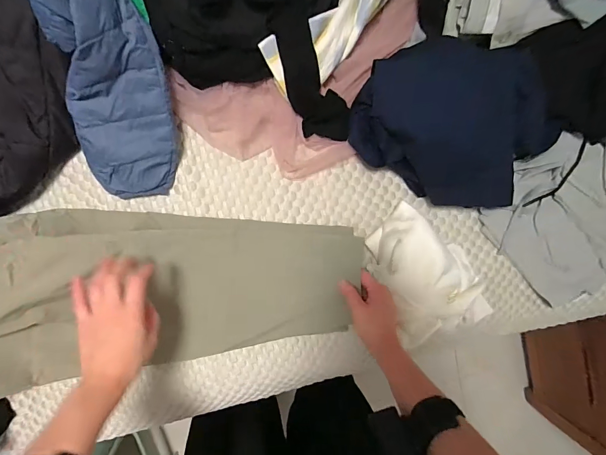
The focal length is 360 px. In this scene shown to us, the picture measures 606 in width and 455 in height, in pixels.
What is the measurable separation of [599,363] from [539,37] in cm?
94.5

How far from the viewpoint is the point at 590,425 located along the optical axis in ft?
3.60

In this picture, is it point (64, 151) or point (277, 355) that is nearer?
point (64, 151)

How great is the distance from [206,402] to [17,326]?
30.5cm

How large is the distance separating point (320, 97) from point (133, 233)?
34.0 cm

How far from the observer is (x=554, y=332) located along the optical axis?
1.15 metres

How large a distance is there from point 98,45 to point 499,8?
20.23 inches

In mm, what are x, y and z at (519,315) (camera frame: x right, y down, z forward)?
(395, 160, 664)

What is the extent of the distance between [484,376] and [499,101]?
156.9 cm

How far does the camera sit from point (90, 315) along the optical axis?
16.08 inches

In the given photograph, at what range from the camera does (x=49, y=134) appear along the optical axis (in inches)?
18.88

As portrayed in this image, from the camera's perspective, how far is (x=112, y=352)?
392 millimetres

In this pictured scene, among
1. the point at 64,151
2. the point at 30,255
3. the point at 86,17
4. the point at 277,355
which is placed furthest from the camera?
the point at 277,355

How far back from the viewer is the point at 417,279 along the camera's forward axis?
0.53 metres

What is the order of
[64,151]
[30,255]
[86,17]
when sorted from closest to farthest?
1. [86,17]
2. [30,255]
3. [64,151]

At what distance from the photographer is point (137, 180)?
50.6 centimetres

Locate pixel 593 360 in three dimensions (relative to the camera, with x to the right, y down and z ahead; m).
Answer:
(0.814, 0.374, 1.025)

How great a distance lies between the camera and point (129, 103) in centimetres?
46.1

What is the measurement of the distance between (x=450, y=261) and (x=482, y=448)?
25.2 centimetres

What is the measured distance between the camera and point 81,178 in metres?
0.53

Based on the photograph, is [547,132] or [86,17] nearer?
[86,17]

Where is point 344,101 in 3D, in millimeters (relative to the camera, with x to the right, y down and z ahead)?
(61, -190, 537)

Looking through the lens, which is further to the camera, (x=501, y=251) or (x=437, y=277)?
(x=501, y=251)
